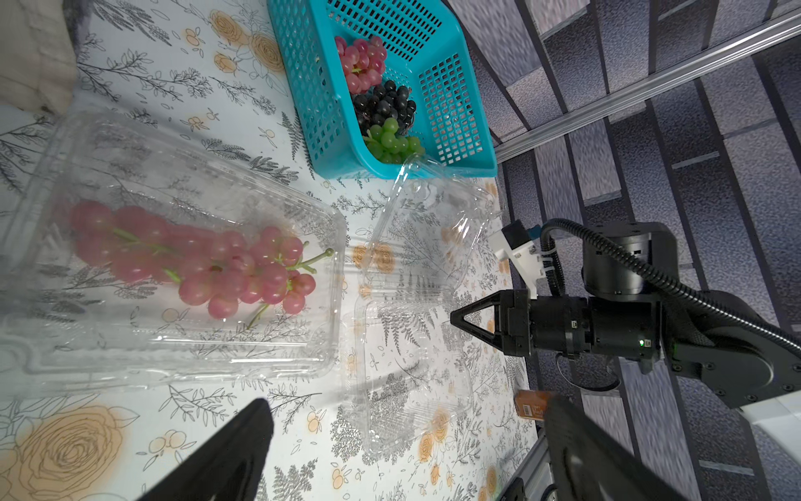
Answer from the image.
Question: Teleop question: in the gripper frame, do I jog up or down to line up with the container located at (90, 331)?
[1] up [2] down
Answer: [2]

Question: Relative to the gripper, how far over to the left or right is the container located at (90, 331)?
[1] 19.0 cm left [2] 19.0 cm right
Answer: [1]

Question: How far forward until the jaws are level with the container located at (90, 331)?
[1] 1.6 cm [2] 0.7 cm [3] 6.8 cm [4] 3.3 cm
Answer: [3]

